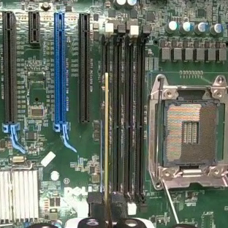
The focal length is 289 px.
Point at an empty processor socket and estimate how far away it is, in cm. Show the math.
Pixel: (190, 131)
Opposite edges: (190, 86), (190, 184)
Size in pixels = 184 - 86 = 98 px
Real size ≈ 8.6 cm
Depth = focal length × real size / size in pixels = 289 × 8.6 / 98 = 25.4 cm
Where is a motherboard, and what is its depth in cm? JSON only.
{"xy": [36, 127], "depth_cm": 24.3}
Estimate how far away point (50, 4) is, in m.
0.24
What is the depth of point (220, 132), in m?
0.26
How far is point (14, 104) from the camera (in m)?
0.24
